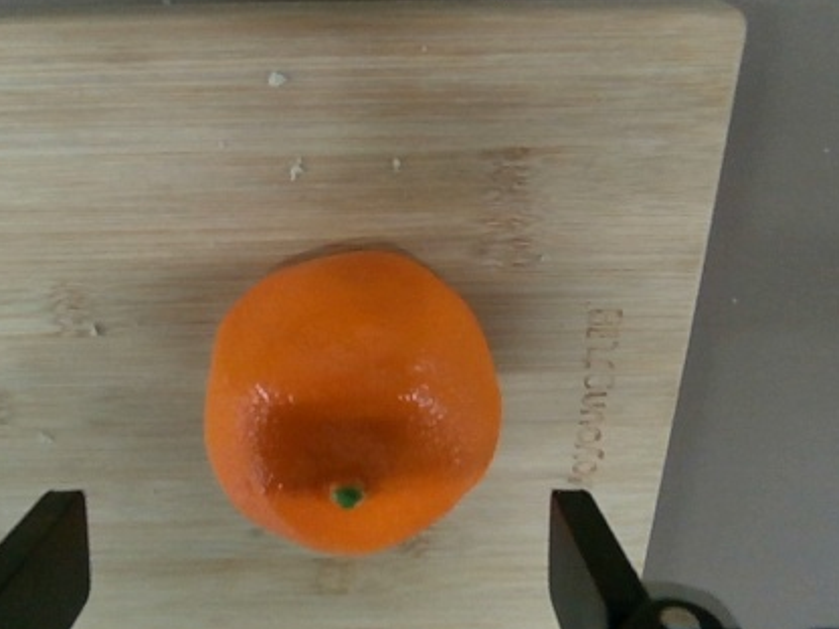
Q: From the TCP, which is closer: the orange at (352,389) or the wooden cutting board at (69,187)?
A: orange
